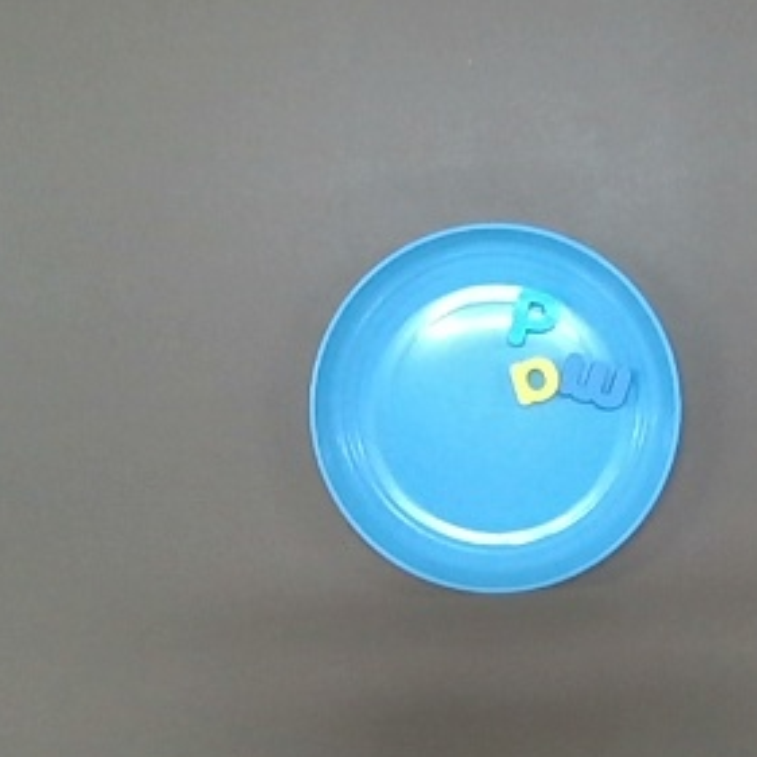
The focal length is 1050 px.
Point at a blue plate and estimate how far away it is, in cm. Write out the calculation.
Location: (494, 389)
Edge pixels: (365, 278), (624, 537)
Size in the image = √((624 − 365)² + (537 − 278)²) = 366 px
Real size ≈ 19.7 cm
Depth = focal length × real size / size in the image = 1050 × 19.7 / 366 = 56.5 cm
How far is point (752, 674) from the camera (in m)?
0.584
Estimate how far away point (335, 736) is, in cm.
59.3
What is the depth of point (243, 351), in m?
0.582
